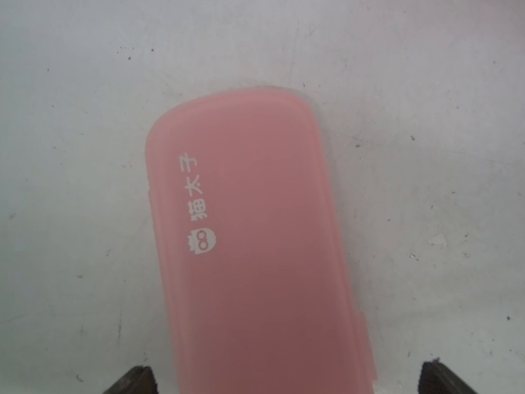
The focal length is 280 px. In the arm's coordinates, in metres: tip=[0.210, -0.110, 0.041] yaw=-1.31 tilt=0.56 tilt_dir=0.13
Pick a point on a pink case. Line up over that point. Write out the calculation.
Pink case: at (274, 362)
Where the gripper would land: (272, 345)
Offset right in the image ≈ 0.001 m
Offset up in the image ≈ -0.008 m
Image right, in the arm's axes = (cos(yaw), sin(yaw)) = (cos(-1.31), sin(-1.31)) = (0.258, -0.966)
Image up, in the arm's axes = (-sin(yaw), cos(yaw)) = (0.966, 0.258)
Move = offset right * image right + offset up * image up = 0.001 * (0.258, -0.966) + (-0.008) * (0.966, 0.258) = (-0.007, -0.003) m
Goal = tip + move = (0.210, -0.110) + (-0.007, -0.003) = (0.203, -0.113) m
Distance to move = sqrt((-0.007)^2 + (-0.003)^2) = 0.008 m
Lined up before moving (within 0.02 m)? 0.008 < 0.02, so yes
